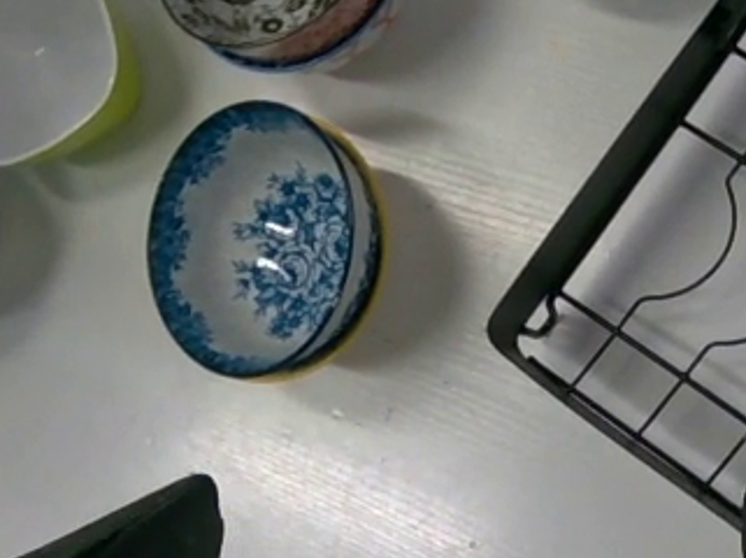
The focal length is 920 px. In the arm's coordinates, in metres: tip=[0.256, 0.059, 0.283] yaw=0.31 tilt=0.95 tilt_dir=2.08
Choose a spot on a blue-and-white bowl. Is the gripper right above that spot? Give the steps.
Blue-and-white bowl: pixel (261, 226)
Going straight down, the gripper lands at: (659, 455)
Error right in the picture ≈ -0.188 m
Error up in the picture ≈ 0.108 m
Picture right, in the arm's axes = (cos(yaw), sin(yaw)) = (cos(0.31), sin(0.31)) = (0.952, 0.305)
Picture up, in the arm's axes = (-sin(yaw), cos(yaw)) = (-0.305, 0.952)
Move = error right × picture right + error up × picture up = -0.188 × (0.952, 0.305) + 0.108 × (-0.305, 0.952) = (-0.212, 0.045) m
New position = tip + move = (0.256, 0.059) + (-0.212, 0.045) = (0.044, 0.104) m
Distance to move = √((-0.212)² + 0.045²) = 0.217 m
Lined up (within 0.02 m)? 0.217 ≥ 0.02, so no
